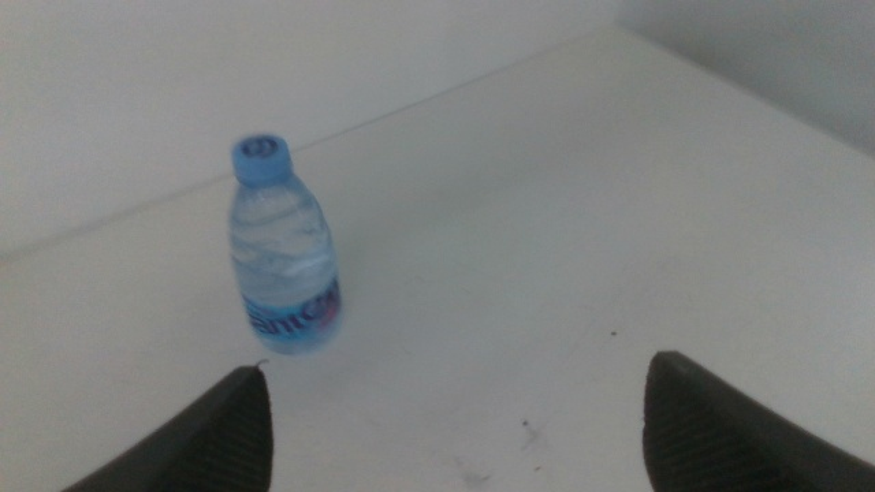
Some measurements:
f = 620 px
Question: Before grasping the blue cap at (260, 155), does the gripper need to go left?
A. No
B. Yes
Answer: B.

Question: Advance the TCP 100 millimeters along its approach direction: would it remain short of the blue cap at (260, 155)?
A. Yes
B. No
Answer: A.

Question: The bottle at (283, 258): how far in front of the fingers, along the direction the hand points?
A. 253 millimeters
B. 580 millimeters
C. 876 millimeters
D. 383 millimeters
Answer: A.

